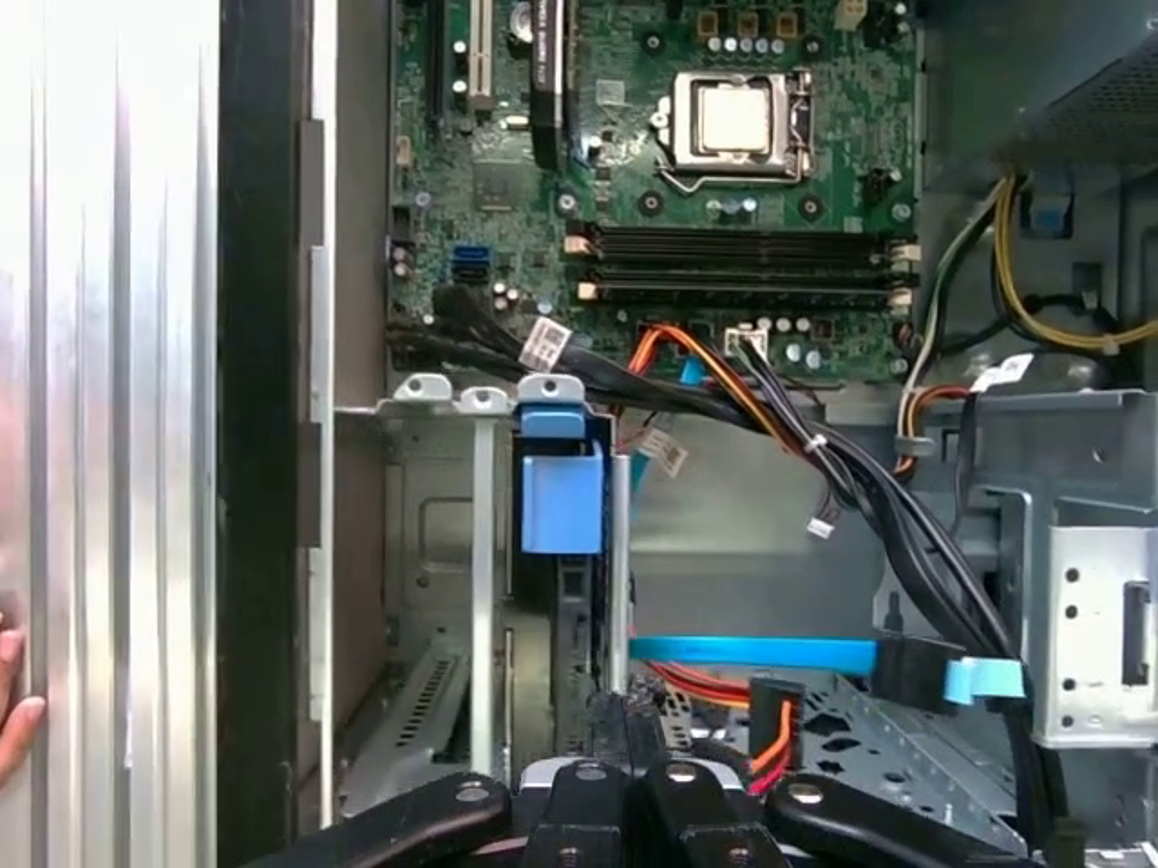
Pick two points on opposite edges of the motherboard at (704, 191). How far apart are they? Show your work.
Physical size: about 24.5 cm
Endpoints: (391, 191), (916, 191)
Size in the image = 916 - 391 = 525 px
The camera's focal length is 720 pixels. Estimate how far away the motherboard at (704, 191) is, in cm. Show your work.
Depth = focal length * physical size / size in the image = 720 * 24.5 / 525 = 33.6 cm
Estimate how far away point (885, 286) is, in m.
0.32
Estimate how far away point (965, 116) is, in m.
0.31
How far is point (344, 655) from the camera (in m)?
0.26
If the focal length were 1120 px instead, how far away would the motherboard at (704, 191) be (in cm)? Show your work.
Depth = focal length * physical size / size in the image = 1120 * 24.5 / 525 = 52.3 cm
